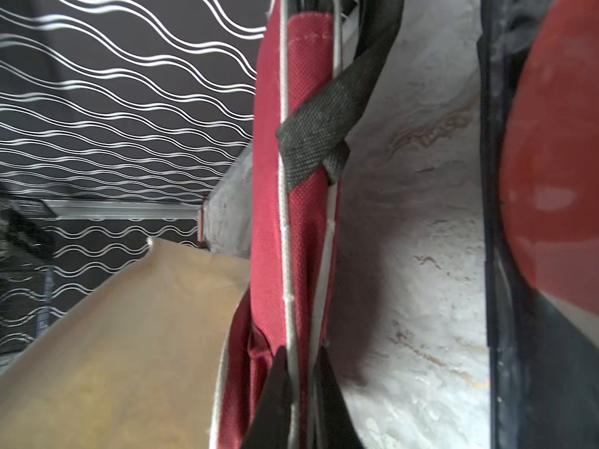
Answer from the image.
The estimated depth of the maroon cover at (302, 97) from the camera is 71 millimetres.
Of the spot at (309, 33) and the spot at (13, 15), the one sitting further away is the spot at (13, 15).
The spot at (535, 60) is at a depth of 79 millimetres.
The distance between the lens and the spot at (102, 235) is 636 millimetres.
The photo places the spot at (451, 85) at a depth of 124 millimetres.
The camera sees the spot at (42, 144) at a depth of 406 millimetres.
